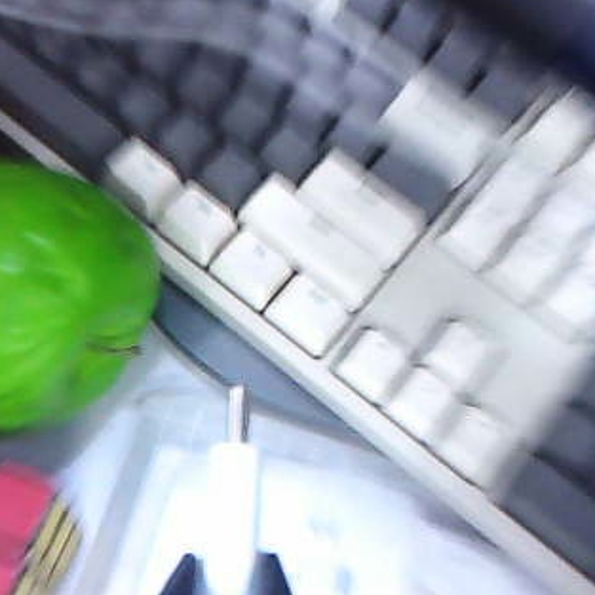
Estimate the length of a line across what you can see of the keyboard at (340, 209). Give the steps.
True span ≈ 14.3 cm
Endpoints: (234, 336), (491, 29)
Span in pixels = √((491 - 234)² + (336 - 29)²) = 400 px
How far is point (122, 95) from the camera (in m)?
0.299
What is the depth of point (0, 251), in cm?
23.2
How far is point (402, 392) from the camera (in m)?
0.271
